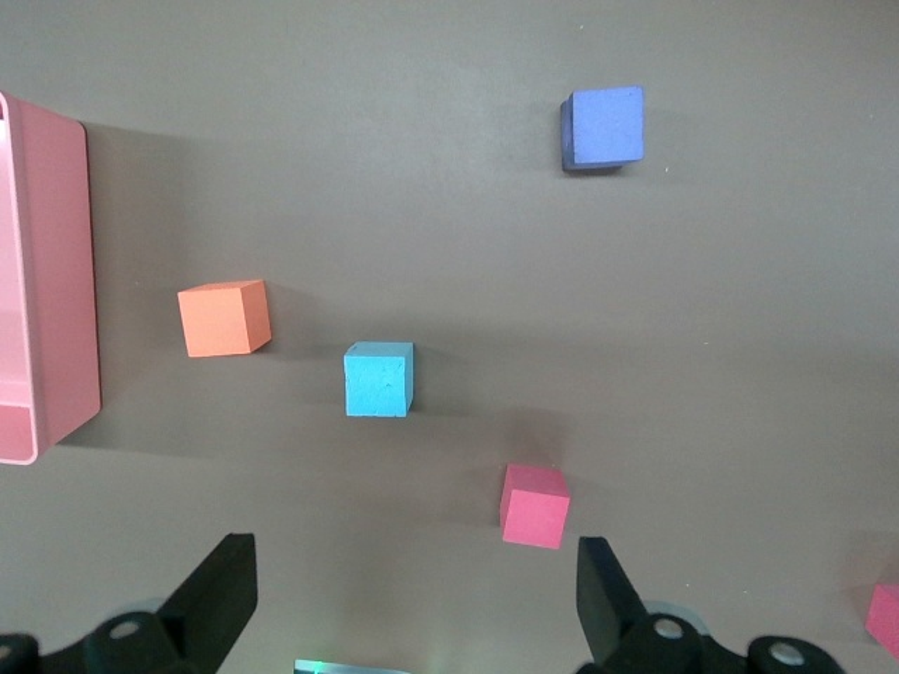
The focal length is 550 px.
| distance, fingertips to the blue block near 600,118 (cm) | 40.7 |
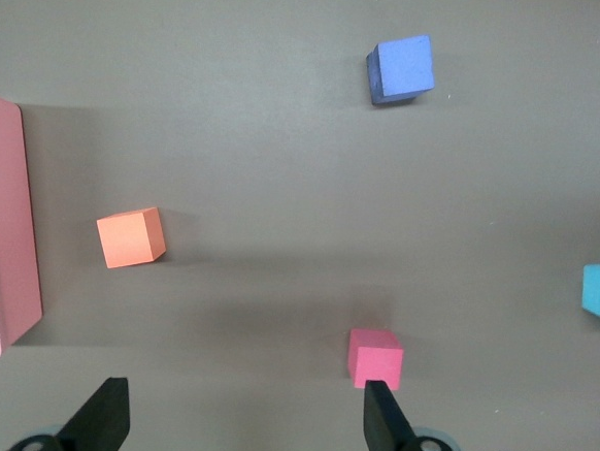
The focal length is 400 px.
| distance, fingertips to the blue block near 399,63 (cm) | 41.7 |
